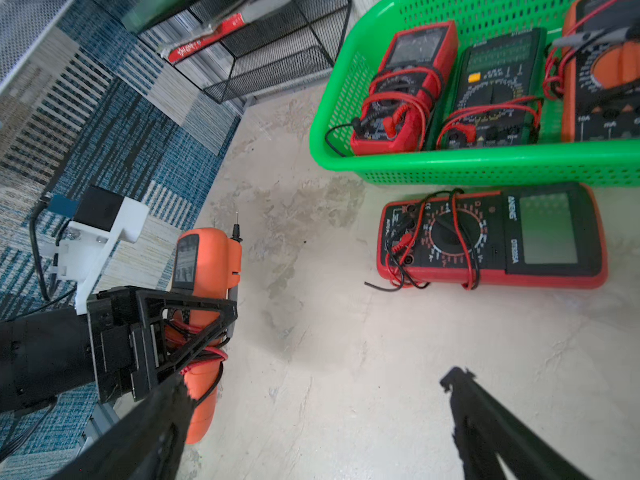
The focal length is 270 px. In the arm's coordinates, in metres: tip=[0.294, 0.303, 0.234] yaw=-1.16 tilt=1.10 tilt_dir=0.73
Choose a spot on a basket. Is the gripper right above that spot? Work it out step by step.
Basket: at (614, 162)
Going straight down, the gripper lands at: (441, 407)
Offset right in the image ≈ 0.154 m
Offset up in the image ≈ 0.128 m
Image right, in the arm's axes = (cos(yaw), sin(yaw)) = (cos(-1.16), sin(-1.16)) = (0.399, -0.917)
Image up, in the arm's axes = (-sin(yaw), cos(yaw)) = (0.917, 0.399)
Move = offset right * image right + offset up * image up = 0.154 * (0.399, -0.917) + 0.128 * (0.917, 0.399) = (0.179, -0.090) m
Target = tip + move = (0.294, 0.303) + (0.179, -0.090) = (0.473, 0.213) m
Distance to move = sqrt(0.179^2 + (-0.090)^2) = 0.200 m
Lined up (within 0.02 m)? 0.200 >= 0.02, so no
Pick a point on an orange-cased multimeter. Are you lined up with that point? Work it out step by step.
Orange-cased multimeter: at (606, 112)
Going straight down, the gripper lands at: (441, 407)
Offset right in the image ≈ 0.191 m
Offset up in the image ≈ 0.209 m
Image right, in the arm's axes = (cos(yaw), sin(yaw)) = (cos(-1.16), sin(-1.16)) = (0.399, -0.917)
Image up, in the arm's axes = (-sin(yaw), cos(yaw)) = (0.917, 0.399)
Move = offset right * image right + offset up * image up = 0.191 * (0.399, -0.917) + 0.209 * (0.917, 0.399) = (0.268, -0.092) m
Target = tip + move = (0.294, 0.303) + (0.268, -0.092) = (0.562, 0.211) m
Distance to move = sqrt(0.268^2 + (-0.092)^2) = 0.283 m
Lined up (within 0.02 m)? 0.283 >= 0.02, so no
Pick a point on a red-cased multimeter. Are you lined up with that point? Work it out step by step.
Red-cased multimeter: at (409, 82)
Going straight down, the gripper lands at: (441, 407)
Offset right in the image ≈ 0.048 m (measured in the arm's xy plane; from this camera angle, the point appears left of the landing spot)
Offset up in the image ≈ 0.303 m
Image right, in the arm's axes = (cos(yaw), sin(yaw)) = (cos(-1.16), sin(-1.16)) = (0.399, -0.917)
Image up, in the arm's axes = (-sin(yaw), cos(yaw)) = (0.917, 0.399)
Move = offset right * image right + offset up * image up = 0.048 * (0.399, -0.917) + 0.303 * (0.917, 0.399) = (0.297, 0.077) m
Target = tip + move = (0.294, 0.303) + (0.297, 0.077) = (0.591, 0.380) m
Distance to move = sqrt(0.297^2 + 0.077^2) = 0.307 m
Lined up (within 0.02 m)? 0.307 >= 0.02, so no
